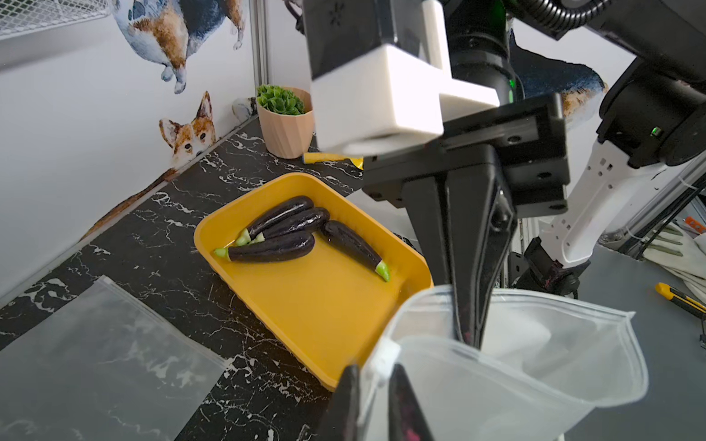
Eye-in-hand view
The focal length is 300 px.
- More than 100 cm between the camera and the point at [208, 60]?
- no
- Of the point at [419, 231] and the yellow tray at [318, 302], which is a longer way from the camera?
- the yellow tray at [318, 302]
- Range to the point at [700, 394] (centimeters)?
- 49.2 cm
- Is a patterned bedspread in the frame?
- no
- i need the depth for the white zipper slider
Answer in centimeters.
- 9.5 cm
